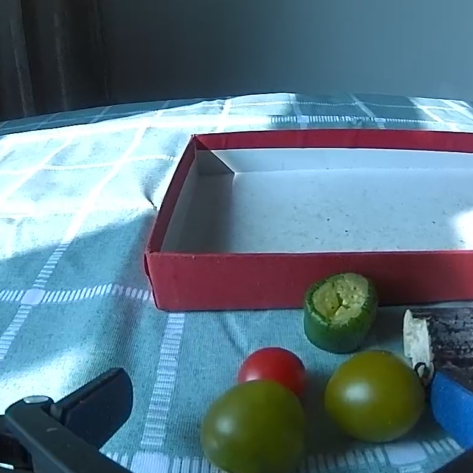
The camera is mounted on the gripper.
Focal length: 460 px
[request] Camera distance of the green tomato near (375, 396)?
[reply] That's 5.7 inches.
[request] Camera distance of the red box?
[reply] That's 12.0 inches.
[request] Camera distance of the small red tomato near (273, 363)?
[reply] That's 6.5 inches.
